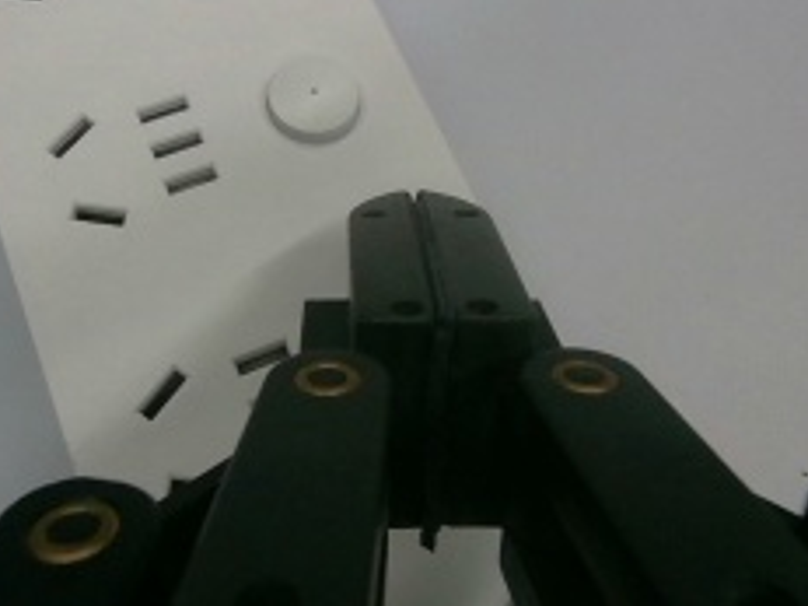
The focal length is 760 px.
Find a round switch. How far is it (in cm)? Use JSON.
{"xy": [313, 89], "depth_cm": 12.1}
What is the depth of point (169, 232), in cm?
11.3
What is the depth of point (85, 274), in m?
0.11
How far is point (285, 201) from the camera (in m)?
0.12
